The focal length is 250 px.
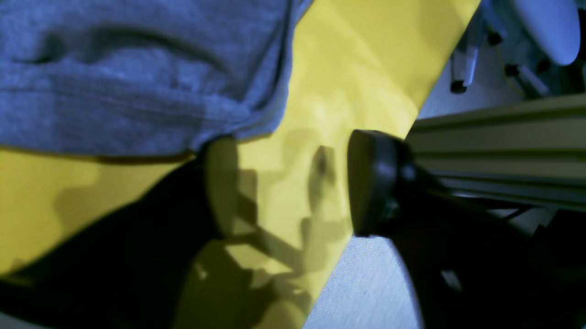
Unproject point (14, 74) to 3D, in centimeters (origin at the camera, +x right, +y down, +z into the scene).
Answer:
(-10.9, -3.6, 9.3)

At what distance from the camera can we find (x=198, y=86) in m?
0.12

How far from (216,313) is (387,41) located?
199 millimetres

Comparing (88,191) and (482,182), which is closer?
(88,191)

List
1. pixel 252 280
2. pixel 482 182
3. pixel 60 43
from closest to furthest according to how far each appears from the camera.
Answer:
pixel 60 43 → pixel 252 280 → pixel 482 182

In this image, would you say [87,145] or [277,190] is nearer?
[87,145]

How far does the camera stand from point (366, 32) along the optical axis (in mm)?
165

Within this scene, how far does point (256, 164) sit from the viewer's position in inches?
5.41

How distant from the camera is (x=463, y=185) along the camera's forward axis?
8.67 inches

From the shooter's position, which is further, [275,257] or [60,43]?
[275,257]

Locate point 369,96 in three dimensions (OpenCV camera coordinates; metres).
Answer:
(0.048, -0.048, 0.167)

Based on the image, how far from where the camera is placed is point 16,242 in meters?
0.10

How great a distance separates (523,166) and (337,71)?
0.14 meters

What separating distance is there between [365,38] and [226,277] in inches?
6.67

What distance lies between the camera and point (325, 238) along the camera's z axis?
0.504ft

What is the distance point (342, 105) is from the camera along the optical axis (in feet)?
0.52

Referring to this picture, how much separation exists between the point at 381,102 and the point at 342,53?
4.2cm

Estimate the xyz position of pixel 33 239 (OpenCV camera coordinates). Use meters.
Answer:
(-0.109, 0.030, 0.100)

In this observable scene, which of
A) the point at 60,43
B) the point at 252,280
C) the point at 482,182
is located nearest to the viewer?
the point at 60,43

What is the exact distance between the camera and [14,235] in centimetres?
9.8

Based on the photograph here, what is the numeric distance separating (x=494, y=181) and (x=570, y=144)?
0.168 ft

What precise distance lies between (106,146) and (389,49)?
0.578 ft

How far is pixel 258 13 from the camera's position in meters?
0.13
